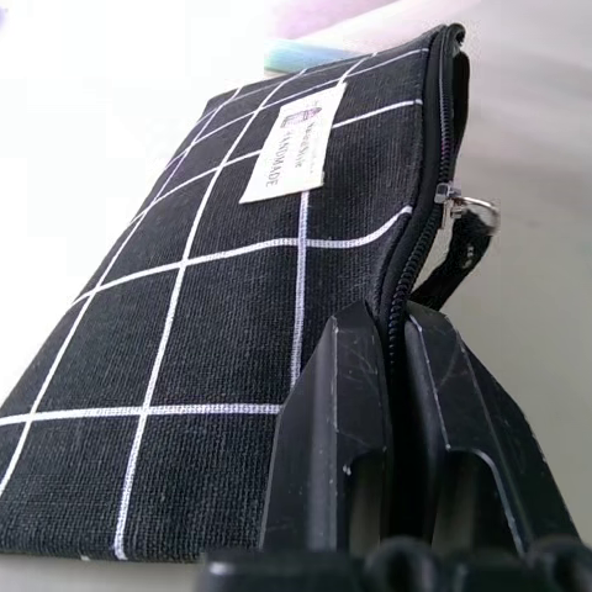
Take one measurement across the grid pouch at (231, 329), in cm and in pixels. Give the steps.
Actual size ≈ 18.4 cm
Edge pixels: (76, 556), (440, 27)
Size in pixels = sqrt((440 - 76)^2 + (556 - 27)^2) = 642 px
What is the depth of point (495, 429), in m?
0.062
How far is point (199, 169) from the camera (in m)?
0.182
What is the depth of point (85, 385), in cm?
12.4
